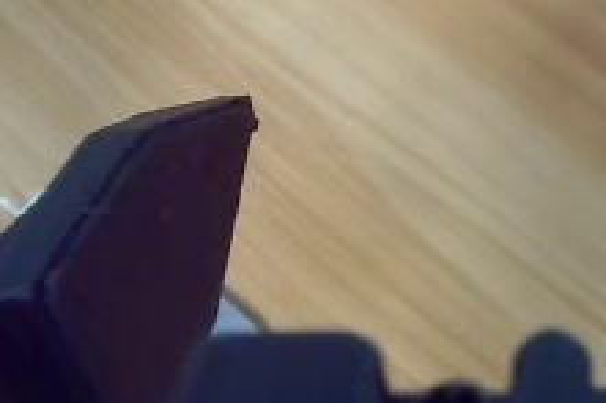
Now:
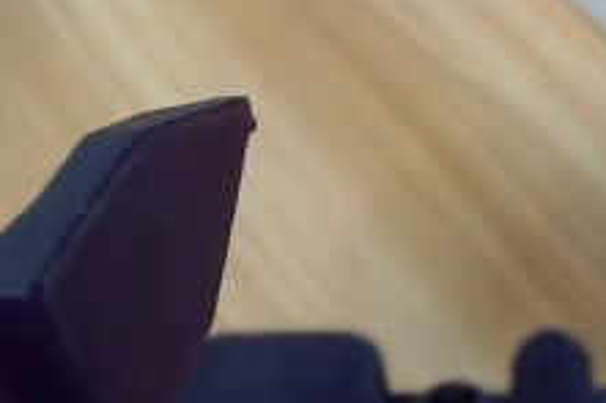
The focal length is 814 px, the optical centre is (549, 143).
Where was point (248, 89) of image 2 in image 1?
[388, 28]
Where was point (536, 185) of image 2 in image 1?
out of view
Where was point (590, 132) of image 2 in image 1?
out of view
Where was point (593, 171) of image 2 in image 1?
out of view
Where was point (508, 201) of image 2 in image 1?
out of view
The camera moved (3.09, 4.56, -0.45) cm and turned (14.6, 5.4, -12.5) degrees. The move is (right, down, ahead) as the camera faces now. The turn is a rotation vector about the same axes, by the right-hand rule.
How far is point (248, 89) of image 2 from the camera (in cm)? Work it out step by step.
In image 1: (388, 28)
Lens distortion: small
With the camera's turn undone = (388, 28) rotated by (-14.6, -5.4, 12.5) degrees = (315, 194)
Parallax in y = 194 - 89 = 105 px
Pixels from centre = 194 - 143 = 51 px
Depth = (focal length * move down - pixels from centre * move ahead) / parallax = (814 * 4.56 - 51 * (-0.45)) / 105 = (3711.84 - (-22.95)) / 105 = 3734.79 / 105 = 35.6 cm
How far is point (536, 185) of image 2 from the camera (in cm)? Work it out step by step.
In image 1: out of view, so can't triangulate
Depth ≈ 33.9 cm
